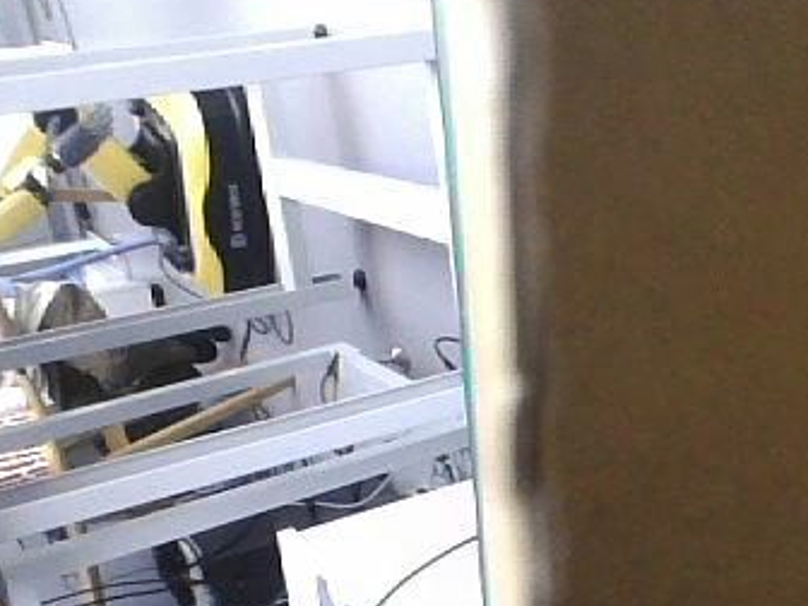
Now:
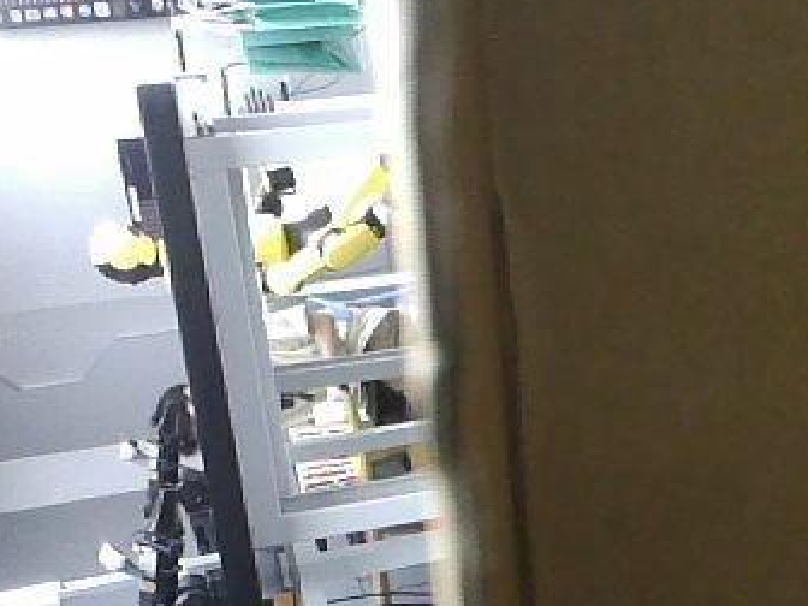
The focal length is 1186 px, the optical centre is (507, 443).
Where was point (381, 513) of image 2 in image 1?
[87, 503]
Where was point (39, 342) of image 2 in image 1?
out of view
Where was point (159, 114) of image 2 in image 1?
out of view
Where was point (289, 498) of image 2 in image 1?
out of view
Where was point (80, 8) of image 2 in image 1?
out of view
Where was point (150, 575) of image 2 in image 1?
out of view
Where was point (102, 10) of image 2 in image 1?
out of view
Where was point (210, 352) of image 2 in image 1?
out of view
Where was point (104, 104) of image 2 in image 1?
out of view
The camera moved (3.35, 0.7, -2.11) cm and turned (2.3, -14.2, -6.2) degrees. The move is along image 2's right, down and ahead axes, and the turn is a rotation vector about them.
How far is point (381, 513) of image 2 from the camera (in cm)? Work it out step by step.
In image 1: (87, 503)
Lens distortion: small
Without the rotation = (87, 503) rotated by (-2.3, 14.2, 6.2) degrees = (390, 518)
Disparity in x = 390 - 381 = 9 px, too small to triangulate
Depth by eye ≈ 245.8 cm
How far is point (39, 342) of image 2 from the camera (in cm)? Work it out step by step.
In image 1: out of view, so can't triangulate
Depth by eye ≈ 560.7 cm
